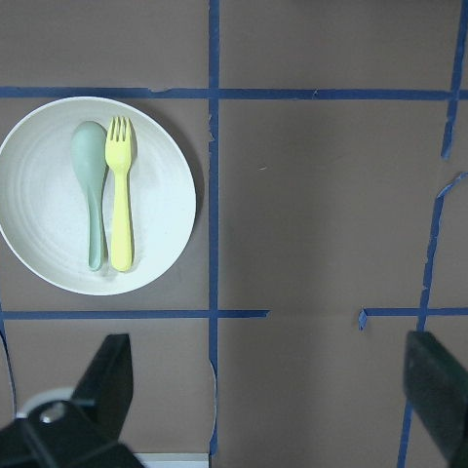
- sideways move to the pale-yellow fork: Left 13.3 cm
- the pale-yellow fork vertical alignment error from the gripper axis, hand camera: Up 1.3 cm
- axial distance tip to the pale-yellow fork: 30.7 cm
